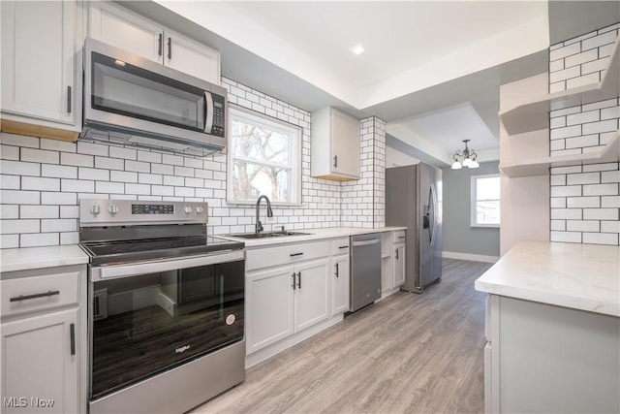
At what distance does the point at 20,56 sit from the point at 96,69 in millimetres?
280

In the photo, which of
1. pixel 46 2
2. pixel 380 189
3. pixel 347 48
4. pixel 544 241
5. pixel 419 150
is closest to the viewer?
pixel 46 2

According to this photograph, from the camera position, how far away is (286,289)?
6.79ft

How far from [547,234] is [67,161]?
345cm

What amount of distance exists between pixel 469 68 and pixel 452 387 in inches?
100

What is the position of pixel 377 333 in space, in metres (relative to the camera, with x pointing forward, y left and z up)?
(2.41, -0.63, -1.17)

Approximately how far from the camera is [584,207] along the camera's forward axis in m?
1.75

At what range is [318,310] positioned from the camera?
234 centimetres

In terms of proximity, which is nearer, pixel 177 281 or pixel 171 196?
pixel 177 281

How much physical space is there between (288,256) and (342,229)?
3.88ft

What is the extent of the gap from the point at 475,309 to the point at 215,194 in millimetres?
3133

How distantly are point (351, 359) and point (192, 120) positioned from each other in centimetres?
207

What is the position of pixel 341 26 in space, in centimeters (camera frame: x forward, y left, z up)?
(212, -26, 148)

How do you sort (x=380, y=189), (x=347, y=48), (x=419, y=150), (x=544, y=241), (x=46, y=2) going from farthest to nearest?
(x=419, y=150) > (x=380, y=189) > (x=347, y=48) > (x=544, y=241) > (x=46, y=2)

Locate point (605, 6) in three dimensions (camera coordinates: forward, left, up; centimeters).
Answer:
(156, -178, 121)

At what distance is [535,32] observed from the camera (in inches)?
78.9

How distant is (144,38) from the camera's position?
5.31ft

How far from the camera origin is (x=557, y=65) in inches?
74.5

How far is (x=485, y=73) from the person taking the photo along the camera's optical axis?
2.30 m

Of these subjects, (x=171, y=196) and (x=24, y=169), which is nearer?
(x=24, y=169)

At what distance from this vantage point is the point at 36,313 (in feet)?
3.45

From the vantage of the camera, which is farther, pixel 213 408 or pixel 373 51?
pixel 373 51

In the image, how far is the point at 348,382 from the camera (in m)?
1.71
